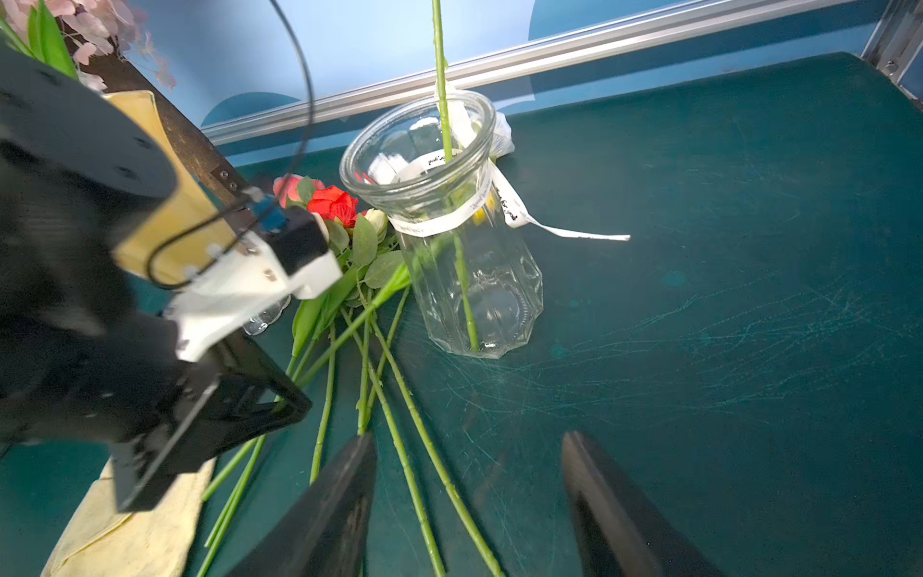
Would pulling the red rose near (331, 203) toward the stem near (482, 545) mean dragging it to the right in the image? Answer: Yes.
On which side of the red rose near (331, 203), right or left as the camera sees it, should a brace go so it doesn't tip when the gripper pushes it sideways? Answer: Left.
Does `assert z(the red rose near (331, 203)) <= z(the stem near (482, 545))` pass, with z the distance along the camera's optical axis? Answer: No.
Judging sizes from this photo as if everything were the same distance away, would you underestimate or overestimate the size of the stem near (482, 545) relative to the red rose near (331, 203)? Answer: Overestimate.
